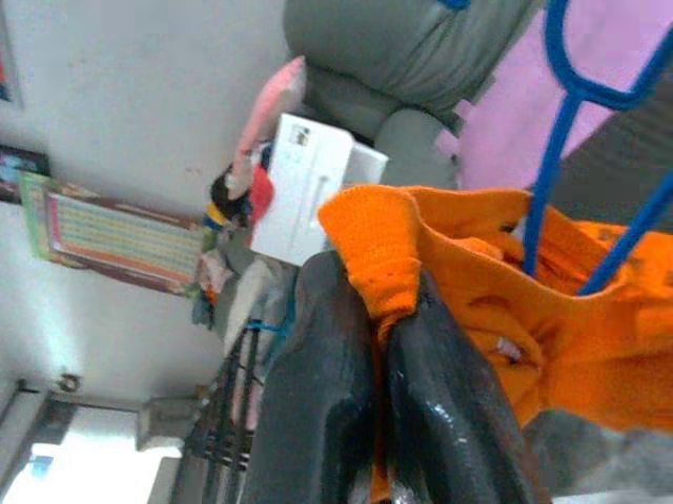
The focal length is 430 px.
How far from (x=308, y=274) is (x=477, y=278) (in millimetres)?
47

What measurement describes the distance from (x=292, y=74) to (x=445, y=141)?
16.64 inches

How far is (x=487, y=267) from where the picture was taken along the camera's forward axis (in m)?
0.102

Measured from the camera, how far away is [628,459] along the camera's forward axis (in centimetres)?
85.6

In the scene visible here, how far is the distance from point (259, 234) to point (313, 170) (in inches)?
8.78

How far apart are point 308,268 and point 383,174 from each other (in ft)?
3.349

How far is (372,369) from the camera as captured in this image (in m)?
0.063

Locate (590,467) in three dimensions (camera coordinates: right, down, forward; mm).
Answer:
(552, 472, 913)

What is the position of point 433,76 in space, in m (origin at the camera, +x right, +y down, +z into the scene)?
(0.249, -0.454, 1.089)

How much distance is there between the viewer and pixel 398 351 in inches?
2.48

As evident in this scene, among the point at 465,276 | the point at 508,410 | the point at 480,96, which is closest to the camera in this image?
the point at 508,410

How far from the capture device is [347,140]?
99.4 centimetres

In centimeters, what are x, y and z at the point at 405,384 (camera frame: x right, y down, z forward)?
(1.0, 1.9, 6.1)

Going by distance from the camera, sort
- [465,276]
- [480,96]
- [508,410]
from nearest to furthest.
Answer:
[508,410], [465,276], [480,96]

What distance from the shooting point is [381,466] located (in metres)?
0.069

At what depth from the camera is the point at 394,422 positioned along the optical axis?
0.209 feet

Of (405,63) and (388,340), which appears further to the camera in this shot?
(405,63)

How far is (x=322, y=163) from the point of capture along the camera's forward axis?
102.0cm

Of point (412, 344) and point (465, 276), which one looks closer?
point (412, 344)

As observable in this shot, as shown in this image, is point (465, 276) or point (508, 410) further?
point (465, 276)

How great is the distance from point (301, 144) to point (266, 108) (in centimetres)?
16.8

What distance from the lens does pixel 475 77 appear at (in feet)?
3.456
